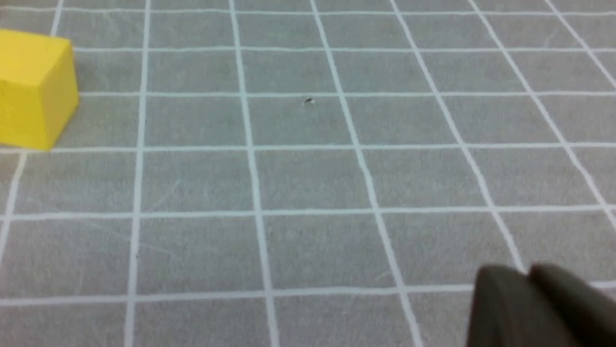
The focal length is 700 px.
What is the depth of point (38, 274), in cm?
25.1
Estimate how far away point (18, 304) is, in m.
0.241
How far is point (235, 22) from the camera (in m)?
0.391
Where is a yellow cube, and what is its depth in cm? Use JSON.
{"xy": [18, 90], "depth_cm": 28.1}
